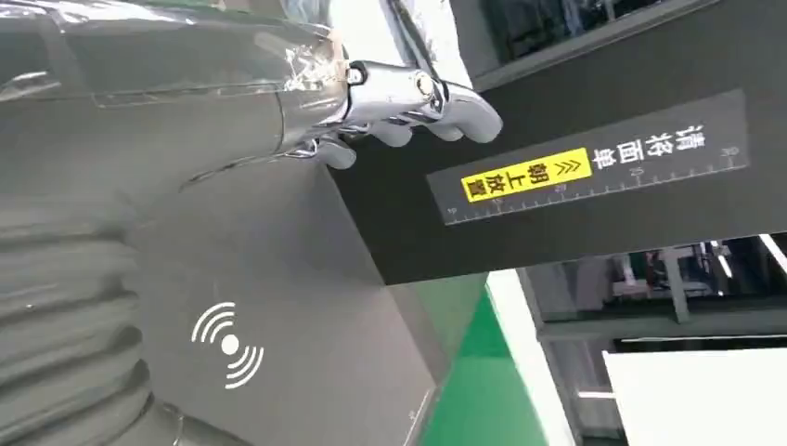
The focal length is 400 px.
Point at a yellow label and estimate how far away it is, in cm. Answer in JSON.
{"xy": [524, 174], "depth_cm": 27.9}
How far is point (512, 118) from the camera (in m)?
0.266
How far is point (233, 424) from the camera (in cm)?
23.8
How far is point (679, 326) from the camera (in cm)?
265.7
